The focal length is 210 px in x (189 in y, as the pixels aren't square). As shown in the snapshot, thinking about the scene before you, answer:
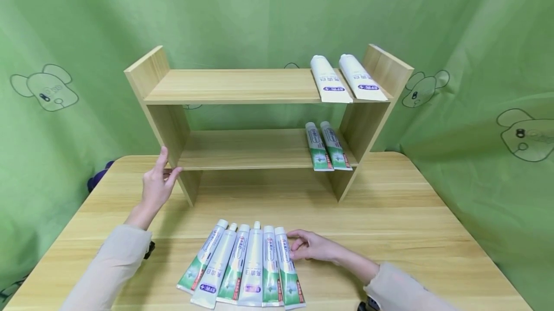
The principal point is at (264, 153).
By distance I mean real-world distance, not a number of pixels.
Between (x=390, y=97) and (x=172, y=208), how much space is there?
57.4 cm

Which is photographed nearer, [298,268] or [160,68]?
[160,68]

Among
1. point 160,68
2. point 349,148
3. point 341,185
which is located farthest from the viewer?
point 341,185

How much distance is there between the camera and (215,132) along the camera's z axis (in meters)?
0.555

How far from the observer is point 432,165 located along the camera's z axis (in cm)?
62.6

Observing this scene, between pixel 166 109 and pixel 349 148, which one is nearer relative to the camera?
pixel 166 109

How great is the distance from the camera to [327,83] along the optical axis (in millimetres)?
344

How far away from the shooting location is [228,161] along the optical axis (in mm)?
463

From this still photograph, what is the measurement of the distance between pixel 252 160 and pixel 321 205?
0.256m

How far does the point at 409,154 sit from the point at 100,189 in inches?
38.61

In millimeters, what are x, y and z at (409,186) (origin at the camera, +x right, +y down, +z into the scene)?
(437, 109, 630)

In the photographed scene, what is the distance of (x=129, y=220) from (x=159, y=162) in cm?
12.8

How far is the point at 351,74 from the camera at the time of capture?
0.364 meters

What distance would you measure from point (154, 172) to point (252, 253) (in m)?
0.285

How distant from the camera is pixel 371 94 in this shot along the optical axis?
32.7 centimetres

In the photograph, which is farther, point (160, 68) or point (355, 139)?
point (355, 139)

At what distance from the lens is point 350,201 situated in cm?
58.2

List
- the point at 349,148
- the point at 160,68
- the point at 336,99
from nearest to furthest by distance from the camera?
the point at 336,99, the point at 160,68, the point at 349,148

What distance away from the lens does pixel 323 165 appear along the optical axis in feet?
1.448

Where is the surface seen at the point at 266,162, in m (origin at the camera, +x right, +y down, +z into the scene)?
(0.005, 0.020, 0.466)

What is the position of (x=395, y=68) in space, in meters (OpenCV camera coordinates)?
(0.208, -0.151, 0.331)

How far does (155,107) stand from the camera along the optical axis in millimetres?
366

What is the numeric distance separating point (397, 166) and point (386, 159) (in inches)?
1.63
